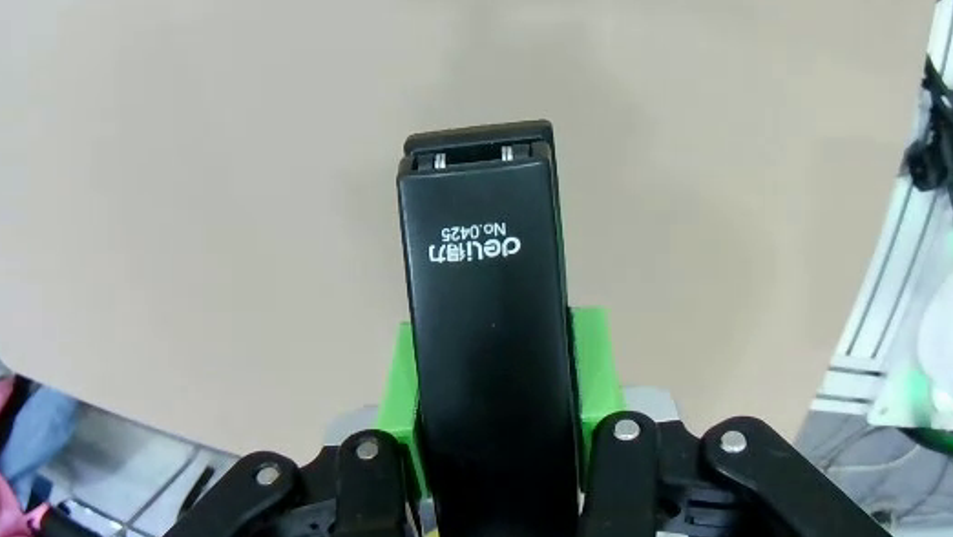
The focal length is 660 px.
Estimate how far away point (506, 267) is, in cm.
11.1
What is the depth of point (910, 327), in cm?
46.9
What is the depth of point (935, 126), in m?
0.411
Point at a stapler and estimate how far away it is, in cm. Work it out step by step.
Location: (486, 368)
Opposite edges: (415, 362), (572, 351)
Apparent span = sqrt((572 - 415)^2 + (362 - 351)^2) = 157 px
Physical span ≈ 2.7 cm
Distance = focal length * physical span / apparent span = 660 * 2.7 / 157 = 11.4 cm
